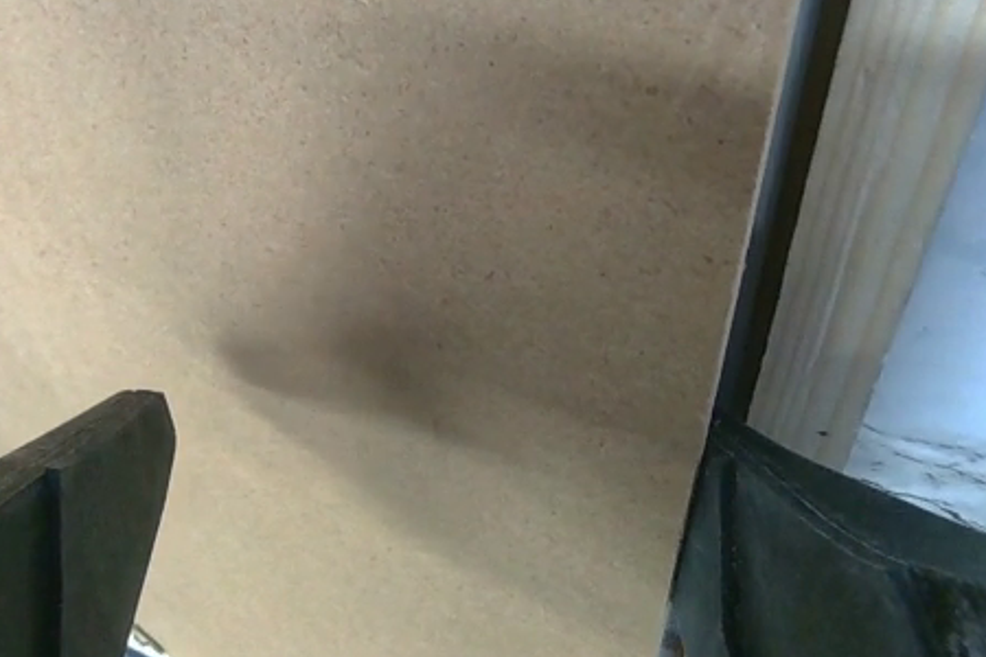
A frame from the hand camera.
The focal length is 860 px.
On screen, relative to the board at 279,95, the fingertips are lower.
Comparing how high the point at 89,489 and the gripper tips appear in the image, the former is lower.
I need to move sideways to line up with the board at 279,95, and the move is 0.7 inches left.
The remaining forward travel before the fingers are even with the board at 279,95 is 1.0 inches.
